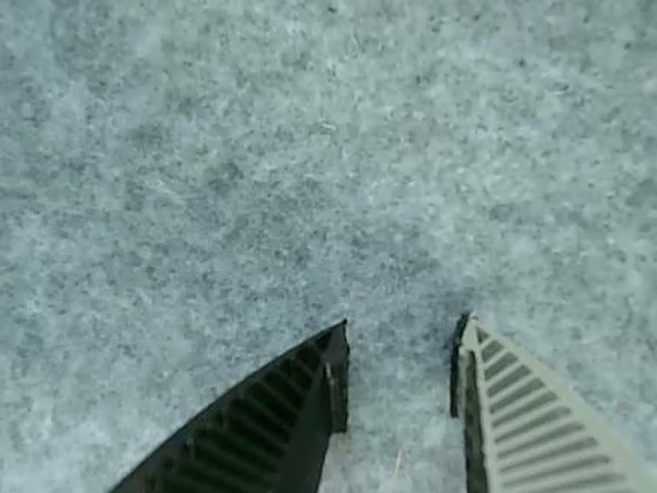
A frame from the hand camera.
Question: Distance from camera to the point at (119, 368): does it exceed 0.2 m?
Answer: no

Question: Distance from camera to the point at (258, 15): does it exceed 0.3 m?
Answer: no

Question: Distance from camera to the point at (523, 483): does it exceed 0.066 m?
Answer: yes

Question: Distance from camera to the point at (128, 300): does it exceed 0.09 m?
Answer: yes

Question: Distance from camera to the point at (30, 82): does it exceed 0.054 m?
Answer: yes

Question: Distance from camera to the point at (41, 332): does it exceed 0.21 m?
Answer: no

